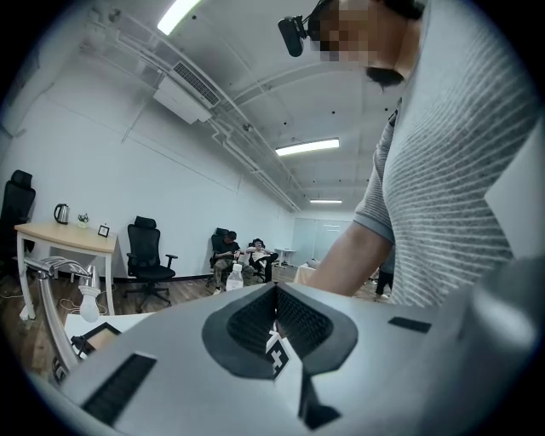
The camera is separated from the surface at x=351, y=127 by 224 centimeters.
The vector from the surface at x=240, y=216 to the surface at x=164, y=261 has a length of 209 centimeters.
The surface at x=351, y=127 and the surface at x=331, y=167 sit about 172 centimeters from each other.
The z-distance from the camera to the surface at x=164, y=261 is 181 centimeters.
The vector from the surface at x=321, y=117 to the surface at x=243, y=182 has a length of 250 centimeters.
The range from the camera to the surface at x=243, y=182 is 345 centimeters.
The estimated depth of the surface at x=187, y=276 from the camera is 219 centimeters.
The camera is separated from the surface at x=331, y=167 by 391 centimeters.
